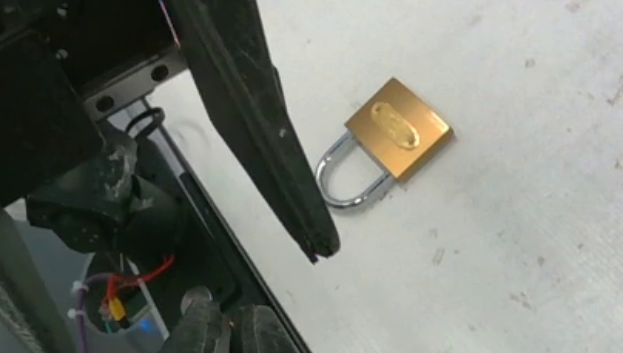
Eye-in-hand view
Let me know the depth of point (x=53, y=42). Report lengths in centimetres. 17.7 centimetres
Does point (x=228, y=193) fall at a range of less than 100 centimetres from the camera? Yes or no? yes
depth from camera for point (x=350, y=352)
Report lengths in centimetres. 44.7 centimetres
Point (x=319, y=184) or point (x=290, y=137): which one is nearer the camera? point (x=290, y=137)
